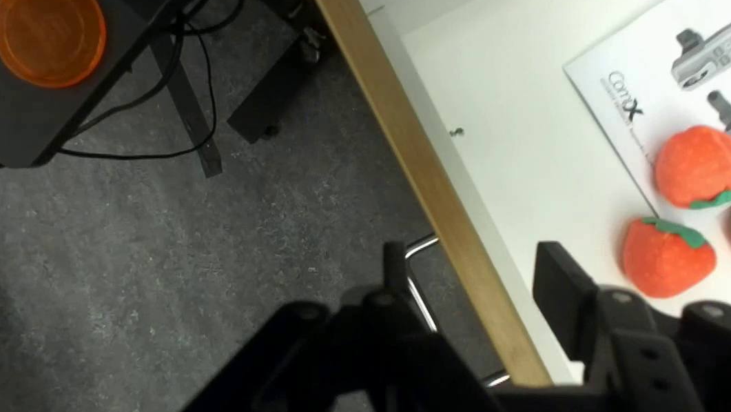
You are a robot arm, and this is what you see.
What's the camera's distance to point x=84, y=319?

roughly 1147 mm

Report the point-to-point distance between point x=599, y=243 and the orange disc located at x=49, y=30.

roughly 374 mm

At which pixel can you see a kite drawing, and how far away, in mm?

I don't see the kite drawing anywhere in the frame.

